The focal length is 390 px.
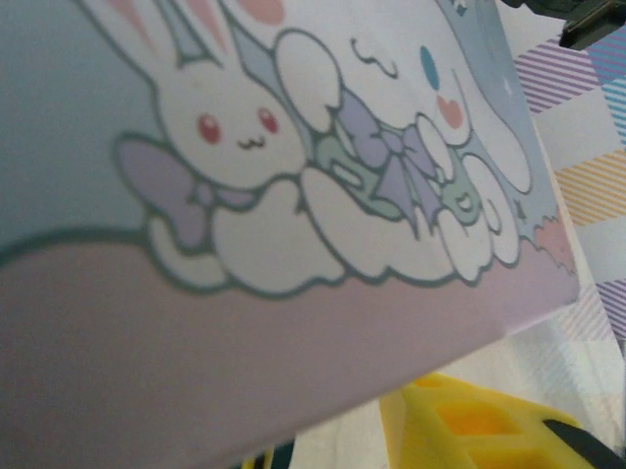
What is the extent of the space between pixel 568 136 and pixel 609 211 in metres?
0.119

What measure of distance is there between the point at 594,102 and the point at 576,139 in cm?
5.0

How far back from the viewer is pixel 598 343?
0.436m

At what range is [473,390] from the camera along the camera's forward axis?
0.074m

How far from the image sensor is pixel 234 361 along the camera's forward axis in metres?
0.040

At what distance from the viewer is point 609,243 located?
547 mm

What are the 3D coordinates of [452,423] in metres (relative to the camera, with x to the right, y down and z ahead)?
(0.026, 0.035, 0.071)

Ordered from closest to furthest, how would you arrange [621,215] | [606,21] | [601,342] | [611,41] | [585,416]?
[606,21] < [585,416] < [601,342] < [611,41] < [621,215]

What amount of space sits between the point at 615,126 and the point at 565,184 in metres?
0.093

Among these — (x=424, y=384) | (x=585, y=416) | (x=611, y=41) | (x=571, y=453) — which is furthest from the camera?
(x=611, y=41)

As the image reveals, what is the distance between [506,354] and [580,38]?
17.7 centimetres

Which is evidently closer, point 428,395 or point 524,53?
point 428,395

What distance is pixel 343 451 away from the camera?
127 millimetres

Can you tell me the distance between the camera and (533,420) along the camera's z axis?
6.3 centimetres

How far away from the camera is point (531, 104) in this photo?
1.855 feet

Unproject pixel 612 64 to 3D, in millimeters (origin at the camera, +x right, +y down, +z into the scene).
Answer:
(387, -220, 502)

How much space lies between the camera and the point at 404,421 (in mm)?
70

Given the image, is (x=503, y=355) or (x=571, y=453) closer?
(x=571, y=453)

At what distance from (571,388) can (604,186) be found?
0.346 meters

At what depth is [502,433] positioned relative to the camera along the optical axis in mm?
64

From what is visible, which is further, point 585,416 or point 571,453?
point 585,416

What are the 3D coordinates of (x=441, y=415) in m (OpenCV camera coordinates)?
(0.023, 0.032, 0.068)

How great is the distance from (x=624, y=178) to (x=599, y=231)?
0.251 ft
